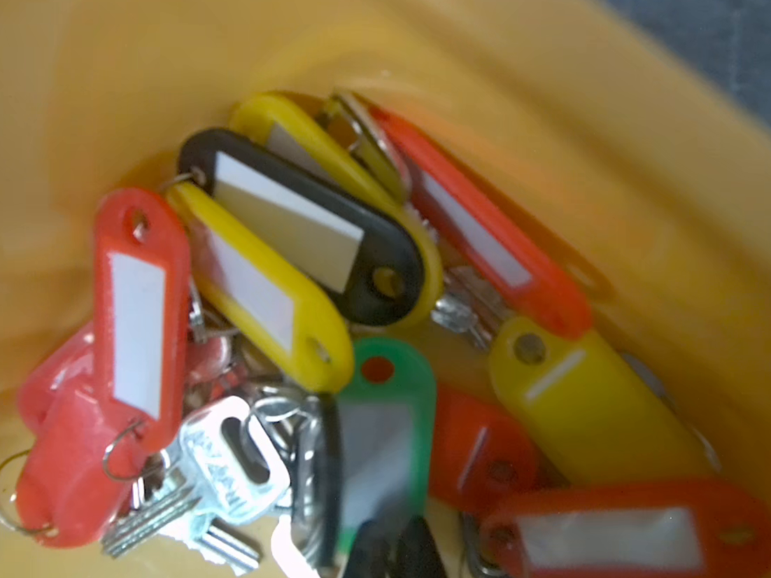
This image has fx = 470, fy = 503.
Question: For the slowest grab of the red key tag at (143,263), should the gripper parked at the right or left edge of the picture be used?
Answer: right

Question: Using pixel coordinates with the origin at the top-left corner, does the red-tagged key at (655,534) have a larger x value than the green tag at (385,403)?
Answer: yes

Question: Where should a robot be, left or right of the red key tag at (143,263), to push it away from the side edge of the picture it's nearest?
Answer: left

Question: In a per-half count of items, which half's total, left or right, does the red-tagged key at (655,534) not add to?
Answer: left

